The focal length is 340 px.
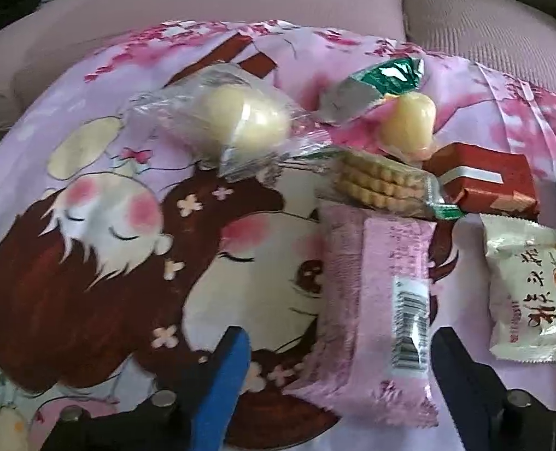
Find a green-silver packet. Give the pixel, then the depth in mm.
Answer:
(376, 84), 191 mm

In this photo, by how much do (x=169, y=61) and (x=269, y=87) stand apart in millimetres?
154

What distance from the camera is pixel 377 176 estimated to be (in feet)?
0.50

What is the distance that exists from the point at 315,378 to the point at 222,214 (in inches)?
4.21

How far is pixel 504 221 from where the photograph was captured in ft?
0.54

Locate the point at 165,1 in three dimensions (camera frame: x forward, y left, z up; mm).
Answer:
(470, 214, 388)

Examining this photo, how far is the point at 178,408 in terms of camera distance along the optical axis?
0.07 meters

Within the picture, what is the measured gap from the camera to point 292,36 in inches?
12.23

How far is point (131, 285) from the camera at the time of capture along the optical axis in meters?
0.17

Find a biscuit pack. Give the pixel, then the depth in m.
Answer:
(382, 187), 0.150 m

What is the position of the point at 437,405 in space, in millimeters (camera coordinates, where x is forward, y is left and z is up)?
(124, -70, -83)

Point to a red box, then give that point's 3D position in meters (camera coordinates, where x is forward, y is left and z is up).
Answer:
[487,179], at (0.171, -0.123, 0.029)

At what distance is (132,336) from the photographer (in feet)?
0.49

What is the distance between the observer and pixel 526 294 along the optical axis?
134 millimetres

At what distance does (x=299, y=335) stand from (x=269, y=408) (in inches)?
1.47

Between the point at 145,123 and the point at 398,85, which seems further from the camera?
the point at 145,123

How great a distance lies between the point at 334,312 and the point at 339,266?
0.02 m

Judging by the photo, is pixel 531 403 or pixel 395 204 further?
pixel 395 204

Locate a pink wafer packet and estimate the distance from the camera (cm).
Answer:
[376, 303], 12.2 cm

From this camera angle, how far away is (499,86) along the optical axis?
0.28 m

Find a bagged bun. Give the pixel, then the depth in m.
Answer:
(234,116), 0.176 m

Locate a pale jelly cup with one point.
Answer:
[411, 122]

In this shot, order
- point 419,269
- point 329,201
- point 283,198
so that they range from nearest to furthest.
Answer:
point 419,269, point 329,201, point 283,198
